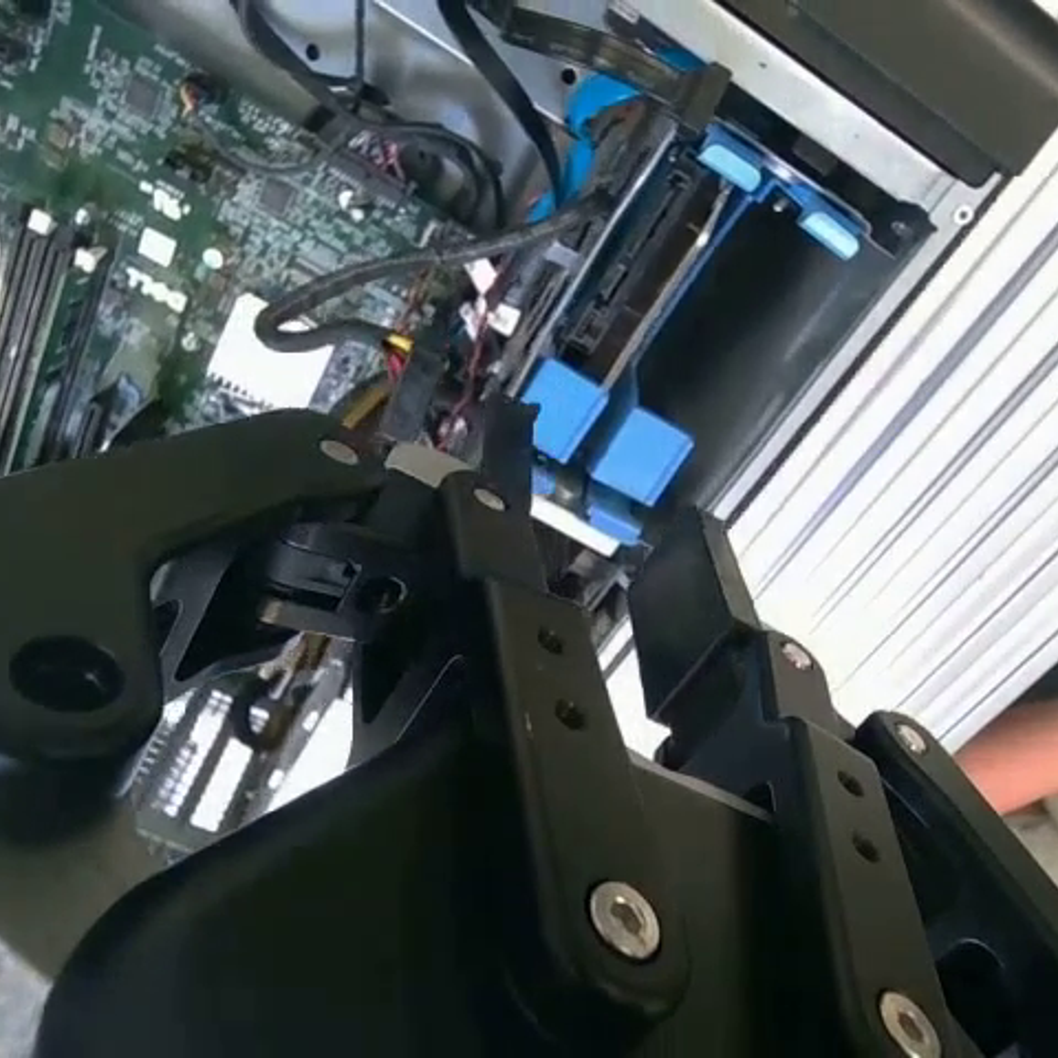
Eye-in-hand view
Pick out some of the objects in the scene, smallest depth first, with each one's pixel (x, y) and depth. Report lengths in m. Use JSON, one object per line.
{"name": "black cable", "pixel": [525, 115], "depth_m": 0.257}
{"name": "black cable", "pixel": [243, 159], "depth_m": 0.345}
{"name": "black cable", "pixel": [252, 691], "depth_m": 0.448}

